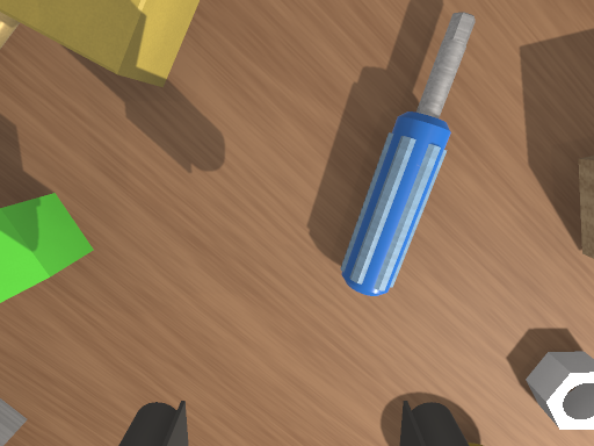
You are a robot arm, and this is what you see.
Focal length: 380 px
Please determine how far apart the nut at (558, 382) and the screwdriver at (405, 175) are.
Answer: 12.9 cm
I'd like the distance from the camera to the screwdriver at (405, 175).
Answer: 14.8 cm
Work out which of the nut at (558, 382) and the block at (36, 243) is closer to the camera.
Answer: The block
Guess how far the spot at pixel (132, 337) is from the lens.
Answer: 19.0 cm
Could you estimate how far the spot at pixel (44, 264) is from the camera?
Answer: 14.7 cm
